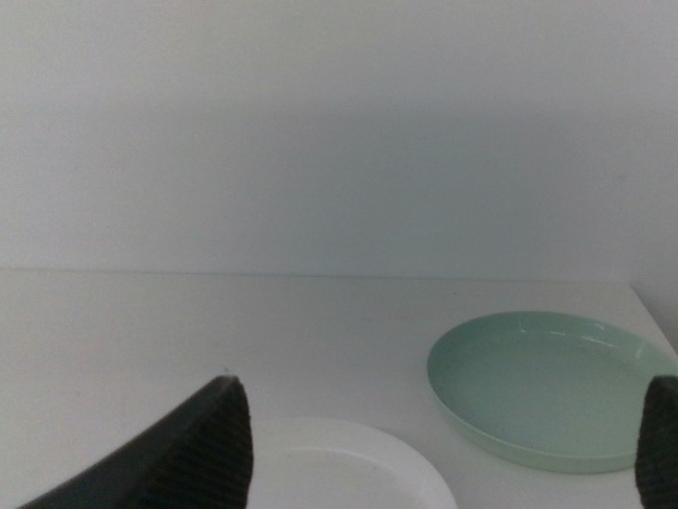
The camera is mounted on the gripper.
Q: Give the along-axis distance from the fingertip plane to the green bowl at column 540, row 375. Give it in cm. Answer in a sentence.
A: The fingertips would come level with the green bowl at column 540, row 375 after a forward move of 33.6 cm.
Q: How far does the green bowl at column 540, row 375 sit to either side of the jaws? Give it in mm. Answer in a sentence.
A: Measured sideways from the fingers, the position of the green bowl at column 540, row 375 is 94 mm right.
